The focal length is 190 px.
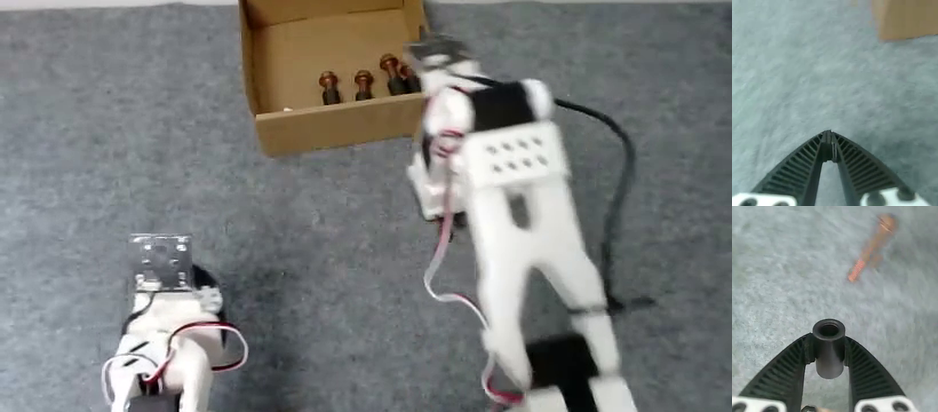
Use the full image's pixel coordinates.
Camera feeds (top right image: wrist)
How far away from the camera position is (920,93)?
20.3 cm

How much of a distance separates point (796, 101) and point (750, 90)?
5.8 cm

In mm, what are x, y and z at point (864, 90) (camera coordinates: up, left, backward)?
(14, -33, -212)

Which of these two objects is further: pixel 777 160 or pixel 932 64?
pixel 932 64

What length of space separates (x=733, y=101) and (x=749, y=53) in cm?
7.1

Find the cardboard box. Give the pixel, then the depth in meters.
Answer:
[921, 17], 0.227 meters

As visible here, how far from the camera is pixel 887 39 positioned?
24.4 centimetres

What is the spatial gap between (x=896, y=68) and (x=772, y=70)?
0.148 m

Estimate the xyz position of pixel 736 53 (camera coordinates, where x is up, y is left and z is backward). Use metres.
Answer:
(0.064, 0.129, -0.260)

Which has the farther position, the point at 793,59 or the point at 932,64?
the point at 793,59

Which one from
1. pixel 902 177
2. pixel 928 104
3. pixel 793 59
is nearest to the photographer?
pixel 902 177

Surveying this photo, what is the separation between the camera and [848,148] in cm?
11.0

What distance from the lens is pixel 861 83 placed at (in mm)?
217

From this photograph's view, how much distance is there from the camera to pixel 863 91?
0.212 m

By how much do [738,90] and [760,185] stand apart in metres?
0.176

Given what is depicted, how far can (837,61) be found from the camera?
0.236m

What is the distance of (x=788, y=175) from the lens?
3.46 inches

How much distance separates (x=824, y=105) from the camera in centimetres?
20.8
